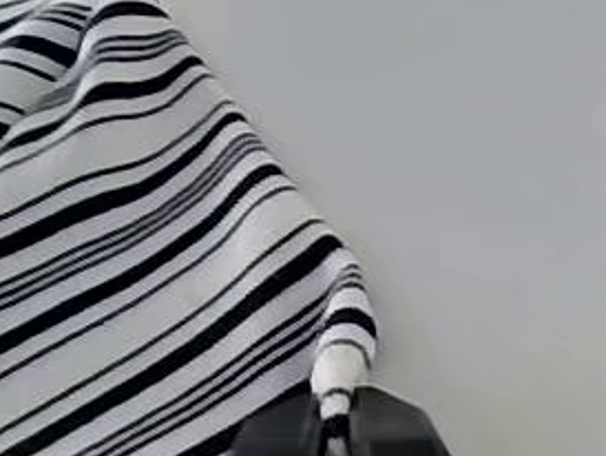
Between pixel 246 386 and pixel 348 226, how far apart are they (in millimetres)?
36

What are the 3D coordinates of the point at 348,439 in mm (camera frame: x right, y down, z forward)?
(6, 27, 84)

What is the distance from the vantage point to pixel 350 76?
5.64 inches

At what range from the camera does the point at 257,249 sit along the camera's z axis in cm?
11.6

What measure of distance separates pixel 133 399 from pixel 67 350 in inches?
0.58

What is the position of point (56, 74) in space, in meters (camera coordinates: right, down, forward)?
(-0.050, -0.030, 0.149)

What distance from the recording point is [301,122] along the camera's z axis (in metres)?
0.140

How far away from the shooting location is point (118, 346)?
0.111 metres

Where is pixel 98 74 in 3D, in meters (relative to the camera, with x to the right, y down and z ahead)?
(-0.041, -0.030, 0.146)

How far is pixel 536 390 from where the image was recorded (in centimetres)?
9.7

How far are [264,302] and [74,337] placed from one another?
3.2 cm

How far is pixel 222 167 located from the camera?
0.424 feet

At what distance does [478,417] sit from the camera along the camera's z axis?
0.097 metres

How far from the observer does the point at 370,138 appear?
0.133 m

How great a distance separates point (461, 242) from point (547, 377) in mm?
28

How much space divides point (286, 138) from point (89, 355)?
0.185 feet

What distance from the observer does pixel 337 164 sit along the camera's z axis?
0.131 m

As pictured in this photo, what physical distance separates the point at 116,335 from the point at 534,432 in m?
0.068
